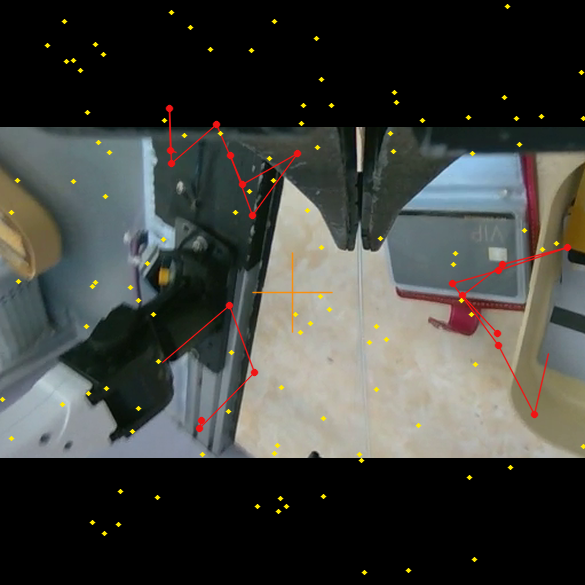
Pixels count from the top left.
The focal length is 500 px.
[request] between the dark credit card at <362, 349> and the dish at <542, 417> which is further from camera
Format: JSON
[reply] {"answer": "dark credit card"}
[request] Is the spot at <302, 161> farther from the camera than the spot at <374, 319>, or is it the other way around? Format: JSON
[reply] {"answer": "spot at <374, 319>"}
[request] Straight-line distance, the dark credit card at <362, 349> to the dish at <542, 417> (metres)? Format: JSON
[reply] {"answer_m": 0.162}
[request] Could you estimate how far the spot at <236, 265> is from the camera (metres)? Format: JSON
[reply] {"answer_m": 0.460}
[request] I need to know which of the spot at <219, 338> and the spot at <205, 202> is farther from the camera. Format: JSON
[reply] {"answer": "spot at <219, 338>"}
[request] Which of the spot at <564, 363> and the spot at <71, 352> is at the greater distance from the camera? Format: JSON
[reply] {"answer": "spot at <71, 352>"}
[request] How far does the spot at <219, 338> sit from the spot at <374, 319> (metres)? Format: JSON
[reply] {"answer_m": 0.210}
